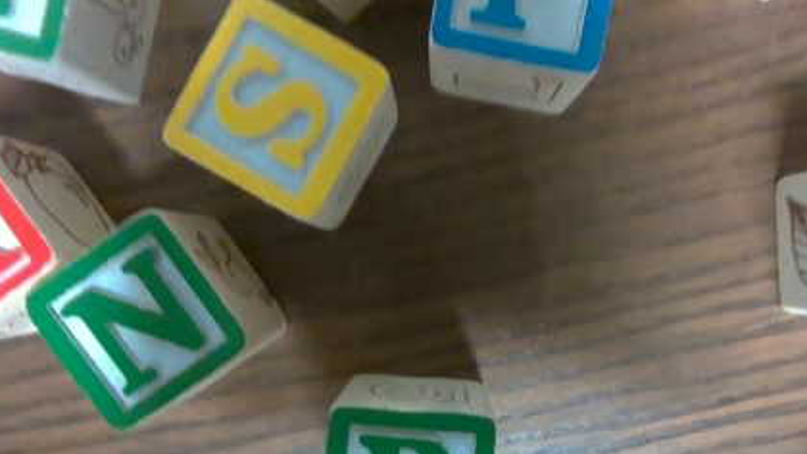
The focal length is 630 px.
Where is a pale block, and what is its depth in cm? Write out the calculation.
Position in the image: (519, 12)
Edge pixels: (436, 7), (606, 38)
Size in pixels = sqrt((606 - 436)**2 + (38 - 7)**2) = 173 px
Physical size ~ 2.9 cm
Depth = focal length * physical size / size in pixels = 630 * 2.9 / 173 = 10.6 cm
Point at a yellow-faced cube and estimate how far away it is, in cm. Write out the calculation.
Position in the image: (285, 114)
Edge pixels: (244, 189), (330, 34)
Size in pixels = sqrt((330 - 244)**2 + (189 - 34)**2) = 177 px
Physical size ~ 3.0 cm
Depth = focal length * physical size / size in pixels = 630 * 3.0 / 177 = 10.7 cm
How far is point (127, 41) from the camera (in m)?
0.12
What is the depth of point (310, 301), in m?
0.14
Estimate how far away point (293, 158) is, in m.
0.11
